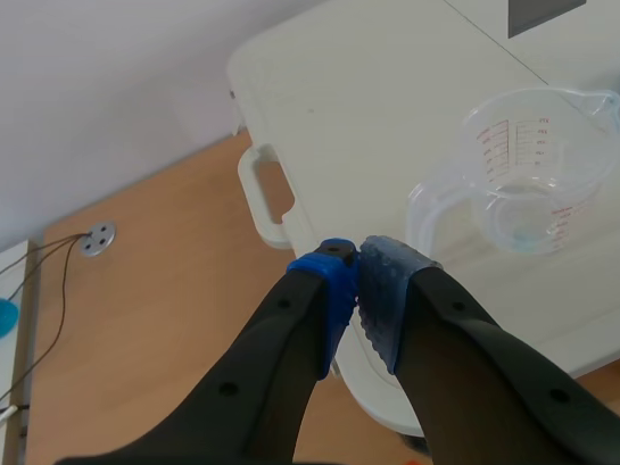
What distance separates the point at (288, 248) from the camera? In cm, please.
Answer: 40.8 centimetres
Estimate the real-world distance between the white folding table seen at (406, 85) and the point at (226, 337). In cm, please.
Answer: 38.8 centimetres
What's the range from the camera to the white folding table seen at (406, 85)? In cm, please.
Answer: 46.2 centimetres
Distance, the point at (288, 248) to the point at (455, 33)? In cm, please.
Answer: 30.0 centimetres
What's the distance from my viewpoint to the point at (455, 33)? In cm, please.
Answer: 48.4 centimetres
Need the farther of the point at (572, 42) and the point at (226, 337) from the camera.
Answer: The point at (226, 337)
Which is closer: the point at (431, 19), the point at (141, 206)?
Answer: The point at (431, 19)
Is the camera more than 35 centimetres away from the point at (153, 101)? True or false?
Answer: True
